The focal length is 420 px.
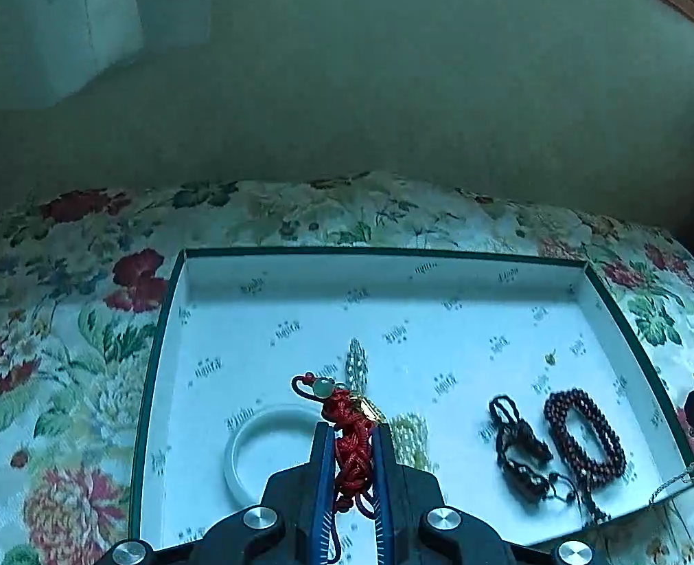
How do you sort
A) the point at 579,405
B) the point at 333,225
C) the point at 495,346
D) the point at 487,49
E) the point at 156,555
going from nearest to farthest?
the point at 156,555, the point at 579,405, the point at 495,346, the point at 333,225, the point at 487,49

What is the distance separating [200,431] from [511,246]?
336 mm

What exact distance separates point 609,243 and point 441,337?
1.106ft

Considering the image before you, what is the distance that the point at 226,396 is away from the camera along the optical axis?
0.767 feet

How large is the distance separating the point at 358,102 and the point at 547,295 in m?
0.296

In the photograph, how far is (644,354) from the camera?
252mm

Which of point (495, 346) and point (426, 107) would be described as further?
point (426, 107)

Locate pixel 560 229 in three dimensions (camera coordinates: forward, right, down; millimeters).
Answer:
(465, 257, -70)

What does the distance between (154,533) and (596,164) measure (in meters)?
0.676

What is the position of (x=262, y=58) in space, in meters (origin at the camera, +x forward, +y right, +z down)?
(0.409, -0.091, -0.246)

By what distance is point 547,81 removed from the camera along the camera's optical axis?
0.458 meters

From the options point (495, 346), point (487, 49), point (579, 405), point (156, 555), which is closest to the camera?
point (156, 555)

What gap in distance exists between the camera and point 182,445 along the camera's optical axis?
0.679 feet

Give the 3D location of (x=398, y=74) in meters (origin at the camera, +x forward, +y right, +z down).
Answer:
(0.443, 0.057, -0.240)

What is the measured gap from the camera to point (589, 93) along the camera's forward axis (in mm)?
469

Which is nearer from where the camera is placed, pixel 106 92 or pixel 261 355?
pixel 261 355

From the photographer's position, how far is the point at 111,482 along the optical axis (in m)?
0.184

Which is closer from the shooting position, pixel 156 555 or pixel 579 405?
pixel 156 555

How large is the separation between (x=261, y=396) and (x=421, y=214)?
248 mm

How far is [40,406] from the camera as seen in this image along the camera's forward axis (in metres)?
0.209

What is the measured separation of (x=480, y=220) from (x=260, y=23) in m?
0.312

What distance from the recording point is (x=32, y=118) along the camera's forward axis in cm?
37.8

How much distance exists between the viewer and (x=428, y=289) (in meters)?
0.319
